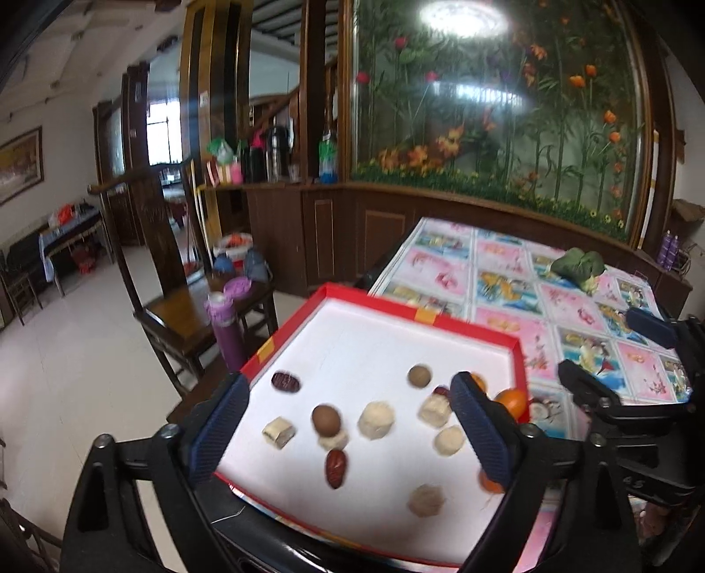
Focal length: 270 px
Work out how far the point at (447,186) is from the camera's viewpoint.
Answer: The estimated depth of the point at (447,186) from the camera is 128 cm.
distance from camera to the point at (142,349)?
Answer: In camera coordinates, the point at (142,349) has a depth of 126 cm.
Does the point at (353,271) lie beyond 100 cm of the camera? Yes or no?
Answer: yes
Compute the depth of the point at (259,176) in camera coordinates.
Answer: The picture puts the point at (259,176) at a depth of 150 cm.
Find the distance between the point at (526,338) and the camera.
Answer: Measured from the camera, the point at (526,338) is 32 cm away.
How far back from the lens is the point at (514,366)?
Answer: The depth at the point at (514,366) is 27 cm.
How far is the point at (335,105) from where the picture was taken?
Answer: The point at (335,105) lies at roughly 128 cm from the camera.
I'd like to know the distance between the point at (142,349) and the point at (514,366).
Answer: The estimated distance from the point at (514,366) to the point at (142,349) is 176 cm.
